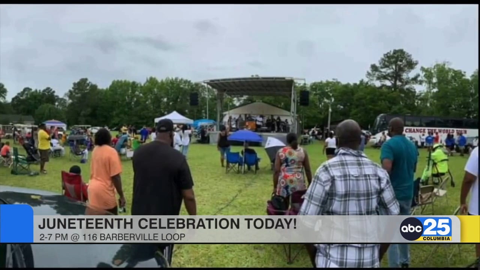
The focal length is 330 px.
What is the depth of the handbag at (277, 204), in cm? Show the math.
Endpoints: (267, 204), (288, 204)
Actual span ≈ 27.0 cm
Span in the image = 288 − 267 = 21 px
Depth = focal length × actual span ÷ span in the image = 330 × 27.0 ÷ 21 = 424.3 cm
